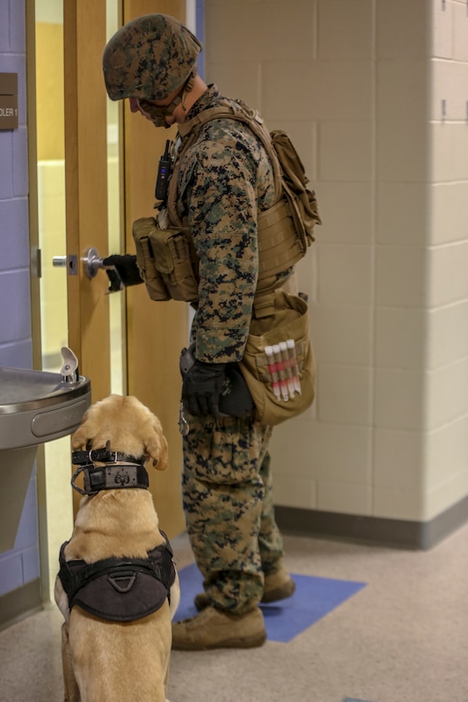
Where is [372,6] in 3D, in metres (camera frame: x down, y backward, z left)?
(-1.20, -6.19, -0.48)

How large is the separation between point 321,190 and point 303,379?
150 centimetres

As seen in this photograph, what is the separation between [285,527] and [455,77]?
184 centimetres

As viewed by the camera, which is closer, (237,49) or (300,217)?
(300,217)

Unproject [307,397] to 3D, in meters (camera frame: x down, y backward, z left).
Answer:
(0.13, -5.14, -0.21)

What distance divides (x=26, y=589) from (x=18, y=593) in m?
0.05

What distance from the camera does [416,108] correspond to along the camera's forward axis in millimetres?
6178

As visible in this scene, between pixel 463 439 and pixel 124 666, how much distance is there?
11.7ft

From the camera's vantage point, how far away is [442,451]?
666 cm

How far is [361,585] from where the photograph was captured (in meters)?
6.02

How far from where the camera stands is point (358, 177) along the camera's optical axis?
251 inches

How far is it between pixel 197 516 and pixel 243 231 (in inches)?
36.9

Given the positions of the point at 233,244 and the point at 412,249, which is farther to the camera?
the point at 412,249

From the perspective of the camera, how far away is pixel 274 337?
16.5ft

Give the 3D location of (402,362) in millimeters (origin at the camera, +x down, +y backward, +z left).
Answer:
(43, -6431, -611)

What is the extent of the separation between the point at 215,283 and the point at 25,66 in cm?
99

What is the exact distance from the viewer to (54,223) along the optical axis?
566 centimetres

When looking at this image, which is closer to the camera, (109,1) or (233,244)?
(233,244)

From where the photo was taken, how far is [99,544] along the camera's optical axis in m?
3.76

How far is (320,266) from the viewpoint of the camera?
654 centimetres

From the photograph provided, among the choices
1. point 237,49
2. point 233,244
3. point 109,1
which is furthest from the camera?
point 237,49

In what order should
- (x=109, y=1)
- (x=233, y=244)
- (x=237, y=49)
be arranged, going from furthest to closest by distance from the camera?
1. (x=237, y=49)
2. (x=109, y=1)
3. (x=233, y=244)

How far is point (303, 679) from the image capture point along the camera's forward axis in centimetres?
486
